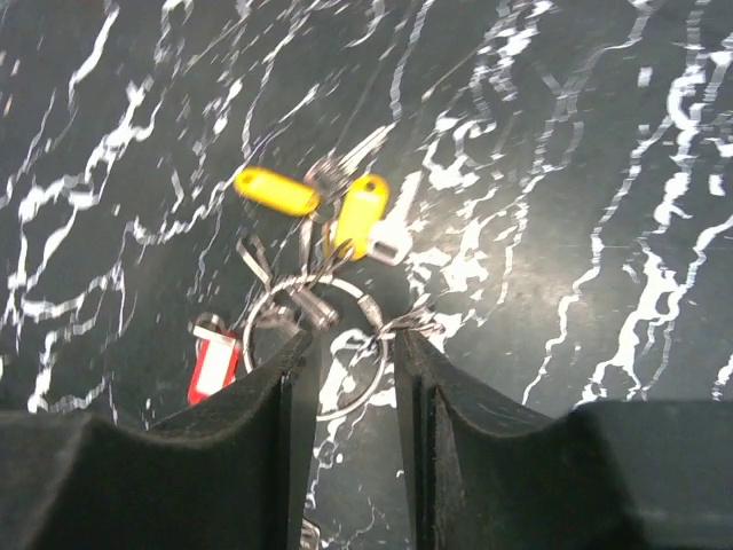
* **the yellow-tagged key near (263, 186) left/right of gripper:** left
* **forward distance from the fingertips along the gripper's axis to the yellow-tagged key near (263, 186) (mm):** 118
